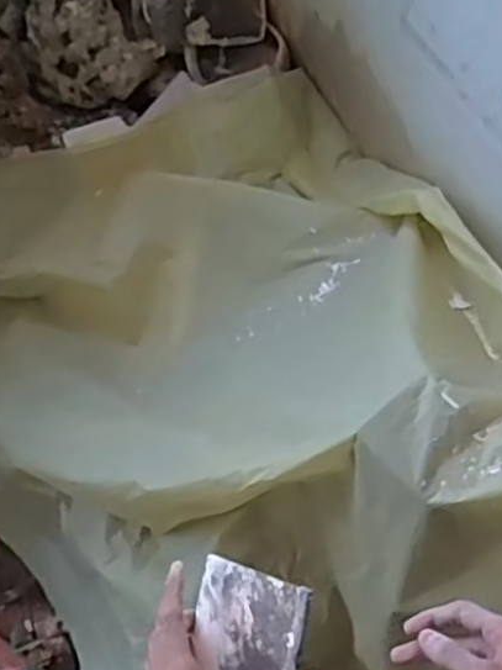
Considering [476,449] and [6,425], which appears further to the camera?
[6,425]

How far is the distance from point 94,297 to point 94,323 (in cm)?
5.9

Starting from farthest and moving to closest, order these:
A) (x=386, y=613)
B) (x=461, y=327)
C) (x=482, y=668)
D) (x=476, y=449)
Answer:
(x=461, y=327) > (x=386, y=613) > (x=476, y=449) > (x=482, y=668)

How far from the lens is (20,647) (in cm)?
186.7

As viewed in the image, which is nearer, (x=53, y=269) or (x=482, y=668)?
(x=482, y=668)

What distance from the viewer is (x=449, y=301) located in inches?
53.73

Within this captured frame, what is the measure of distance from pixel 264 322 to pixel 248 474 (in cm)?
41.7

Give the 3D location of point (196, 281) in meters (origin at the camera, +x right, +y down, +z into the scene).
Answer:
(-0.109, -0.106, 1.653)

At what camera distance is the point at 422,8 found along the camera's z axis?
129.2cm

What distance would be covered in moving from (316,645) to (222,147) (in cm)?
102.6

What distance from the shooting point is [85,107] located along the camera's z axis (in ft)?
6.285

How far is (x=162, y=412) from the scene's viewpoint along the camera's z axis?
1447 mm

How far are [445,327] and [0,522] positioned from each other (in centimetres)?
104.1

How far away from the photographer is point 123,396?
150.8 cm

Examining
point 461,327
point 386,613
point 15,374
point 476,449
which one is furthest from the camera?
point 15,374

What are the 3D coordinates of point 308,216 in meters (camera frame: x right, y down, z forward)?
(0.115, -0.231, 1.600)

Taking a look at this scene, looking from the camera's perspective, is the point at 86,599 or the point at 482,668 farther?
the point at 86,599

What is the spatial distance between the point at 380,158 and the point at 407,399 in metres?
0.805

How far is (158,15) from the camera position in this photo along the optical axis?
72.87 inches

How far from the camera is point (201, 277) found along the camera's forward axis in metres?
1.653

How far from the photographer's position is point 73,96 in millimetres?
1905

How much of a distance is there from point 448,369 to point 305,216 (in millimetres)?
510

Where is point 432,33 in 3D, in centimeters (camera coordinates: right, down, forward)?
(28.7, -47.1, 129.7)
